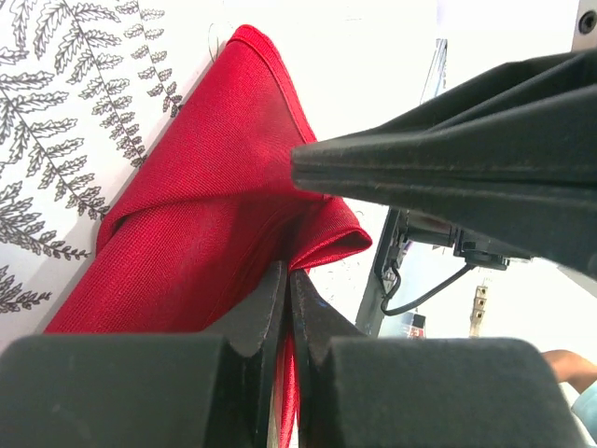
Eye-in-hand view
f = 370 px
Question: Judge whether the napkin at <206, 187> lies more than 30 centimeters away from the camera.
Answer: Nope.

Question: Compared with the spot at pixel <273, 266>, is the spot at pixel <375, 165> closer to the camera?
Answer: Yep.

Question: What's the z-distance of the spot at pixel <147, 307> from the camera (cm)?
Answer: 10.4 centimeters.

Question: From the viewpoint of this shot, is the spot at pixel <478, 405> under 7 centimeters away?
Answer: Yep.

